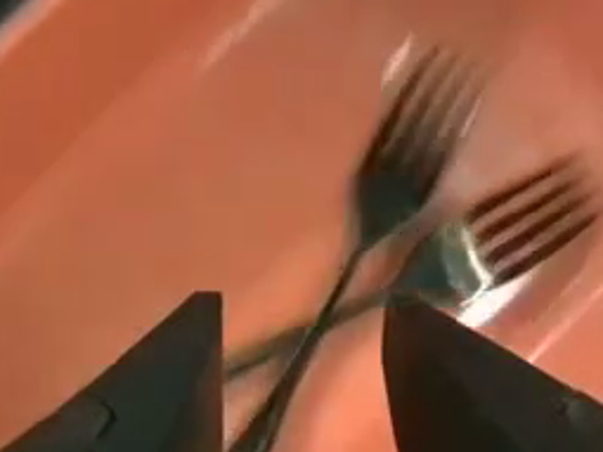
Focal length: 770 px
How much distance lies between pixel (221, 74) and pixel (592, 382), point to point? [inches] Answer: 6.1 in.
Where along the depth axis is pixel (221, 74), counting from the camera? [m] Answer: 0.244 m.
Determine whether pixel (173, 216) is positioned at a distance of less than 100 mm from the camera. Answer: No.
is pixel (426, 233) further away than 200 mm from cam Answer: Yes.
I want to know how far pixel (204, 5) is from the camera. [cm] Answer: 22.8 cm.
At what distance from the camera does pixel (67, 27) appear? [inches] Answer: 7.3 in.
